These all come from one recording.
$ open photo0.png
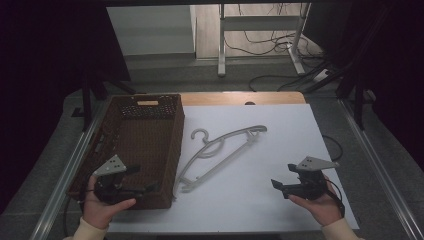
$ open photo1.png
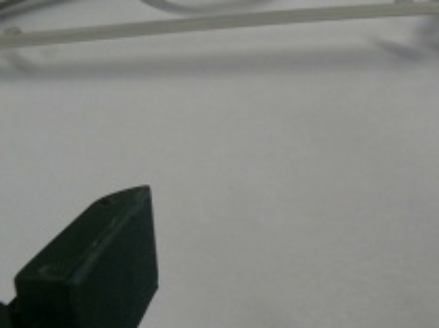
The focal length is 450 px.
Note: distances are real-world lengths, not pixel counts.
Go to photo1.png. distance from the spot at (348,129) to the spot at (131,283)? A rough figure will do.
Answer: 17 centimetres
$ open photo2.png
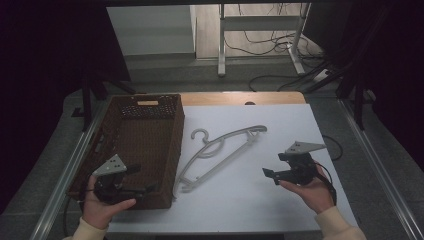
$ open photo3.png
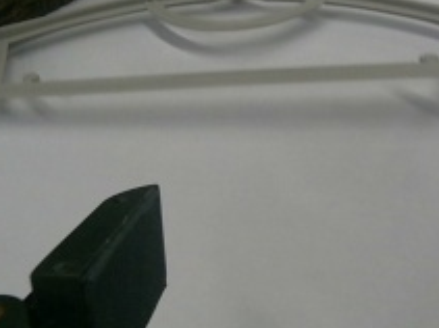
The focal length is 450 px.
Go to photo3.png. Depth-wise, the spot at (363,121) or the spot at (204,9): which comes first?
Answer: the spot at (363,121)
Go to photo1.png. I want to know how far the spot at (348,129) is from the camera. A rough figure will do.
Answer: 23 centimetres
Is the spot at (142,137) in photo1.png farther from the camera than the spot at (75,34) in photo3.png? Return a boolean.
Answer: false
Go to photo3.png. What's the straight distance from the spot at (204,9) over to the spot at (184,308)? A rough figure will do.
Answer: 21 centimetres
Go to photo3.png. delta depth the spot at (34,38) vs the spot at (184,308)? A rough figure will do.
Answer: 12 centimetres
